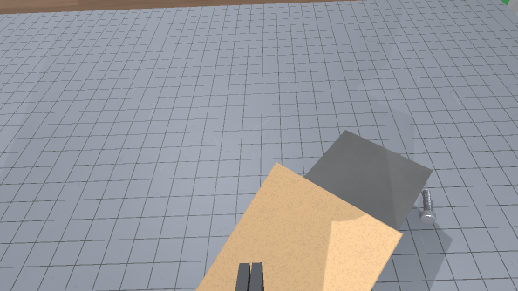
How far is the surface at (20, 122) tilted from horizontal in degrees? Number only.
0
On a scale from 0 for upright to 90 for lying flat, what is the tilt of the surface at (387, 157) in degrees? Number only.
90
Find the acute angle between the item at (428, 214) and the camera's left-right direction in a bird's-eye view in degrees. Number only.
74
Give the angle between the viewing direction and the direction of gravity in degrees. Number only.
43
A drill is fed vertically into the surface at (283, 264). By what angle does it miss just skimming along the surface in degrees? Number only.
63
